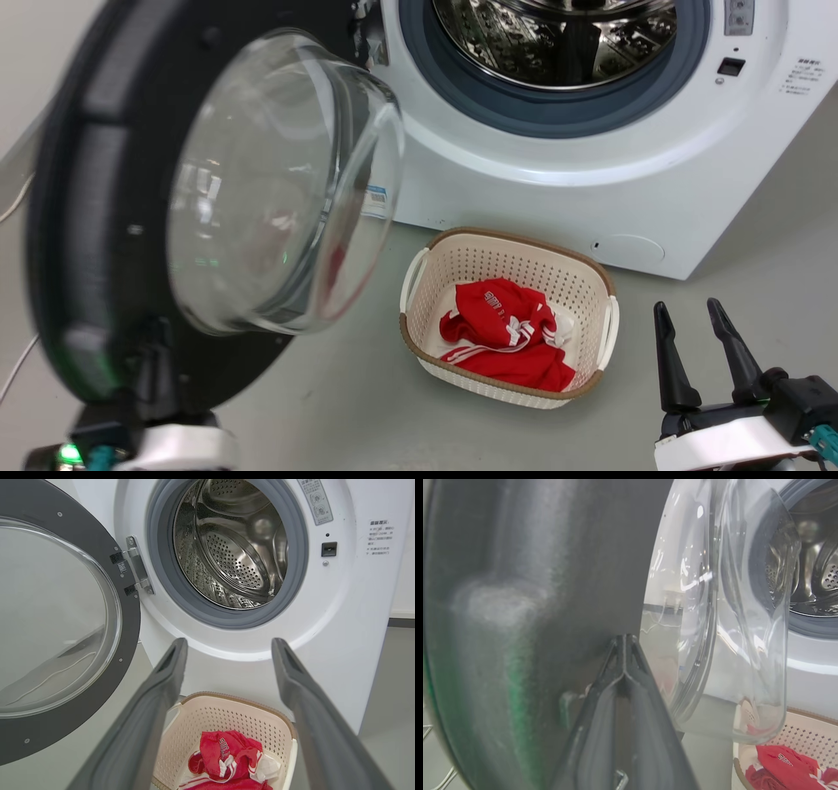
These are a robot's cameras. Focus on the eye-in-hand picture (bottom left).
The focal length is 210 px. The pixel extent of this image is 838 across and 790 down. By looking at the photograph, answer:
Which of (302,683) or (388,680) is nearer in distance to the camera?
(302,683)

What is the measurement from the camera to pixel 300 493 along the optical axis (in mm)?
304

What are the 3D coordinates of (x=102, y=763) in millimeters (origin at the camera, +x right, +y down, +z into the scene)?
(-28, 34, 58)

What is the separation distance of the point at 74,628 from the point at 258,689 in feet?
1.482

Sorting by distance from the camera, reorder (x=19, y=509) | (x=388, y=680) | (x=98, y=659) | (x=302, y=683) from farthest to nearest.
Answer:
(x=388, y=680) → (x=98, y=659) → (x=19, y=509) → (x=302, y=683)

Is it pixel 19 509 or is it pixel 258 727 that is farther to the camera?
pixel 258 727

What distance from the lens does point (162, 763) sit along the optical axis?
0.487 metres

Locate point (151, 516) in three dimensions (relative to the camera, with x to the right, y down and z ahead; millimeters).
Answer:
(-118, -245, 449)

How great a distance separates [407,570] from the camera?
28.27 inches

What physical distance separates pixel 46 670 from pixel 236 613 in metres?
0.415

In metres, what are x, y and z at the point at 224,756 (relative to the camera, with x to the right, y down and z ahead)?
(0.038, 0.280, 0.487)

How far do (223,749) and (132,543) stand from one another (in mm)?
542

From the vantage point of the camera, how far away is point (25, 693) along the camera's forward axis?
1.409 ft

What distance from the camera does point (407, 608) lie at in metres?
0.780

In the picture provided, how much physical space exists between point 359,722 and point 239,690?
0.300 metres

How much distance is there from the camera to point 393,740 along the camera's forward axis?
496 mm

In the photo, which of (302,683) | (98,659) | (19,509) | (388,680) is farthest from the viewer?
(388,680)

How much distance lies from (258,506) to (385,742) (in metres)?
0.760

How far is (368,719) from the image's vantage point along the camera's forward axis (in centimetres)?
55.7

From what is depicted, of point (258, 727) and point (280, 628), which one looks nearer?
point (280, 628)

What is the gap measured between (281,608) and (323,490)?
8.09 inches

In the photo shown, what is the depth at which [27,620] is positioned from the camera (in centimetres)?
41.2

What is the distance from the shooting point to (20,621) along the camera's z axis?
0.404 m
